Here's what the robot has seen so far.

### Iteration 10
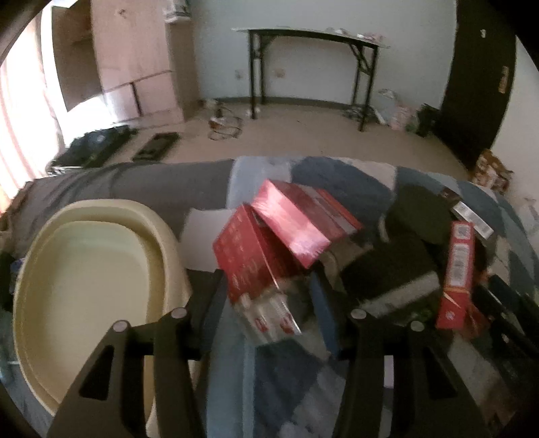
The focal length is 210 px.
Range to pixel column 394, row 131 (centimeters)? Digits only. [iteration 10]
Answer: 127.9
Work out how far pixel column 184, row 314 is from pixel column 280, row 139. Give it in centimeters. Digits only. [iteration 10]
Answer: 115.4

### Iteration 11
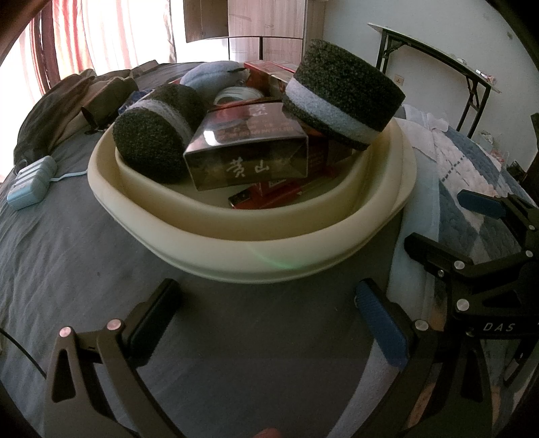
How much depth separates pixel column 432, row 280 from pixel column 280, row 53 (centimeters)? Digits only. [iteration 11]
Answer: 104.2
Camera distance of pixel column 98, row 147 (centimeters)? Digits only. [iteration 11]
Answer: 11.8
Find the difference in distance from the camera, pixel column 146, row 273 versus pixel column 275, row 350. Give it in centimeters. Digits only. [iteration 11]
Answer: 2.3
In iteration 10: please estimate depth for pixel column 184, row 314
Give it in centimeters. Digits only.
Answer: 7.5
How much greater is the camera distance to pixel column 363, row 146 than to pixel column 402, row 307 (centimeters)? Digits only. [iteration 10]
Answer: 102.1
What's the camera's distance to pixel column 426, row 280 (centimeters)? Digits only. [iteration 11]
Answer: 10.9
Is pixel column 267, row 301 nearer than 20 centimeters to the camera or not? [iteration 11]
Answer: yep
